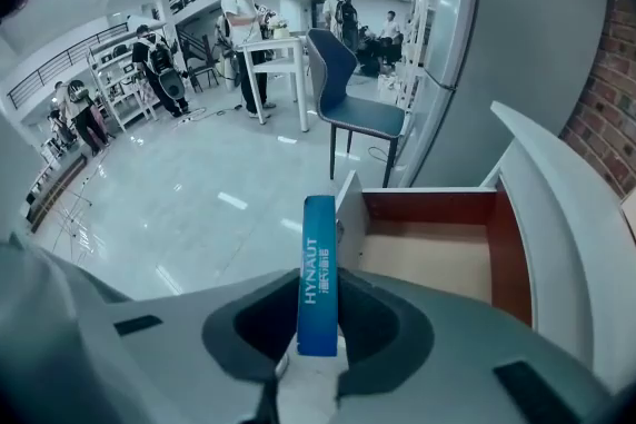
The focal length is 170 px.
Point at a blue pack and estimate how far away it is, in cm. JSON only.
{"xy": [318, 274], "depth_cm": 9.2}
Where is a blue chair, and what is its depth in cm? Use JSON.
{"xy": [363, 115], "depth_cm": 78.5}
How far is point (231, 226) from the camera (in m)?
0.842
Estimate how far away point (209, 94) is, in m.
2.637
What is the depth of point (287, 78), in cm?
280.6
